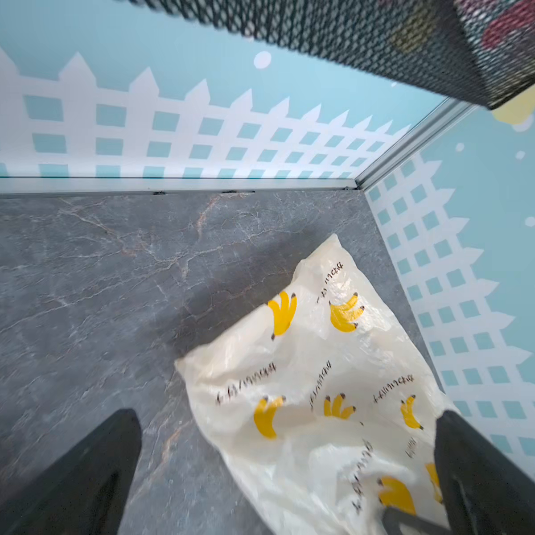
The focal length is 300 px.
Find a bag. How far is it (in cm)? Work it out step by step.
Pixel: (313, 370)
Edges: (239, 488), (423, 358)
Size in the image = sqrt((423 - 239)^2 + (488 - 358)^2) = 225 px
Real size: about 27.7 cm
Depth = focal length * real size / size in the image = 300 * 27.7 / 225 = 36.9 cm
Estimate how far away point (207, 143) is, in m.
0.432
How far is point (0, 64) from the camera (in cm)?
25.4
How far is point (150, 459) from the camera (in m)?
0.322
